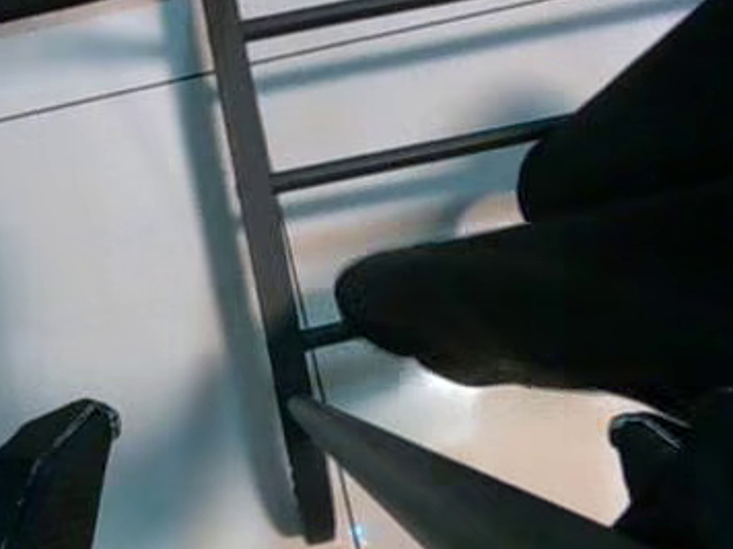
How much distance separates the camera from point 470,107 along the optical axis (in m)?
0.719

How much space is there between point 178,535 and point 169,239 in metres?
0.238

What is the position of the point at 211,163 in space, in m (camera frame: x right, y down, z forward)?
(-0.130, -0.093, 0.699)

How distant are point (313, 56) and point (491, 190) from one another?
184mm

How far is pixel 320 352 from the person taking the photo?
669mm

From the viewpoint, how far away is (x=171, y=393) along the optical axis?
0.659 meters

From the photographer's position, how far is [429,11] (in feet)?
2.391

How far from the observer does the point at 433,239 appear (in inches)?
27.05

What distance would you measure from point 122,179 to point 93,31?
133mm

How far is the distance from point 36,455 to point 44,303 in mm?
622

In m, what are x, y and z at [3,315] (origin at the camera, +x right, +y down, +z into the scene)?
(-0.293, 0.033, 0.658)

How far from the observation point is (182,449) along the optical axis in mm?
652

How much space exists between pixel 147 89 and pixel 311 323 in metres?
0.246

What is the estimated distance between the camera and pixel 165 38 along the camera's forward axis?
71.1 centimetres

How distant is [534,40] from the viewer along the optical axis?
2.399 ft

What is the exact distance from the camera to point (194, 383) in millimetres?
662

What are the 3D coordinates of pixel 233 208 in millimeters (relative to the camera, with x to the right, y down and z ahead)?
(-111, -55, 699)

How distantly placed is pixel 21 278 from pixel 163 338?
0.126 m
